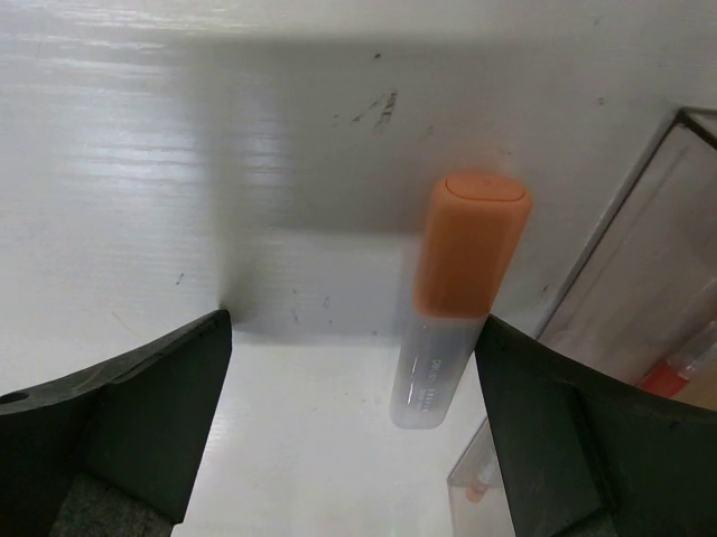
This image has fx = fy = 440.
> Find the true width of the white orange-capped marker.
About 22 millimetres, judging by the image.
